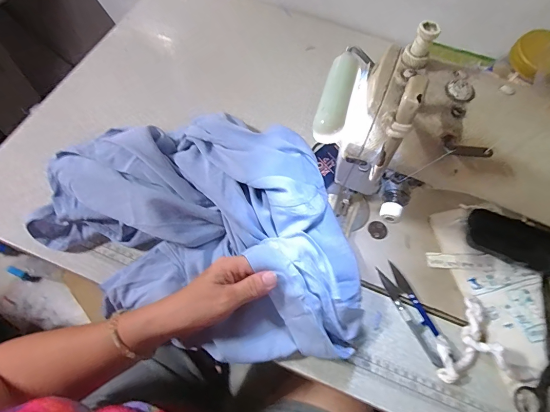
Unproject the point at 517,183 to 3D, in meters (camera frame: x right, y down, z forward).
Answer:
(0.179, -0.017, 0.258)

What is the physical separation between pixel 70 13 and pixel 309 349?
81.4 centimetres

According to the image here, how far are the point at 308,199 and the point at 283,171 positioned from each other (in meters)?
0.046

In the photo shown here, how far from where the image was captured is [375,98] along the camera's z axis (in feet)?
0.846

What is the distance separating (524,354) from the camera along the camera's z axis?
14.88 inches

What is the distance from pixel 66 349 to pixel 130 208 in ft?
0.498

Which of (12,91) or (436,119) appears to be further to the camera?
(12,91)

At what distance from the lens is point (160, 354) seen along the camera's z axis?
0.543 meters

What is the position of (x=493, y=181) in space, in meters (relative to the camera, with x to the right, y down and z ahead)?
(0.165, -0.018, 0.266)

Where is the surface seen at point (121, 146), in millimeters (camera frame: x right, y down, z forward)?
(-173, -67, 397)

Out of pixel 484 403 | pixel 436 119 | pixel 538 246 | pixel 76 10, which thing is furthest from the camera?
pixel 76 10

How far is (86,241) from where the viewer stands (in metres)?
0.407

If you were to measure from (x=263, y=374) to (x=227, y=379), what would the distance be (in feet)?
0.347

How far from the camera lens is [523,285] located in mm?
416

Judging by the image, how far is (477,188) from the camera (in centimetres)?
27.9

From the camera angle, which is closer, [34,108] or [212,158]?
[212,158]

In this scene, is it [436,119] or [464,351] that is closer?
[436,119]

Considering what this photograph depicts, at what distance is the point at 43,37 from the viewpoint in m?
0.742

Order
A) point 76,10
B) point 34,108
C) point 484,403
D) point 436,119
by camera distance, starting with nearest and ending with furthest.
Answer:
point 436,119
point 484,403
point 34,108
point 76,10

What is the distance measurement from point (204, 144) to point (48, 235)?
8.31 inches

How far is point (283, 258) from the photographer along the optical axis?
13.88 inches

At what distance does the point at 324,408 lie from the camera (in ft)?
1.665

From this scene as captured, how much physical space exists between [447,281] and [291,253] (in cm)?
19.8
